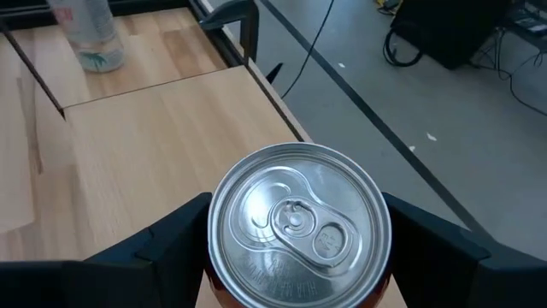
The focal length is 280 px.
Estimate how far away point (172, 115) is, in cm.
28.4
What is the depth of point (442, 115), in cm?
173.0
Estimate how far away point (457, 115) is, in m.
1.750
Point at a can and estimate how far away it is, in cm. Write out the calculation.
Location: (299, 223)
Opposite edges: (207, 224), (389, 226)
Size in pixels = √((389 - 207)² + (226 - 224)²) = 182 px
Actual size ≈ 5.4 cm
Distance from the camera = focal length × actual size / size in pixels = 280 × 5.4 / 182 = 8.3 cm
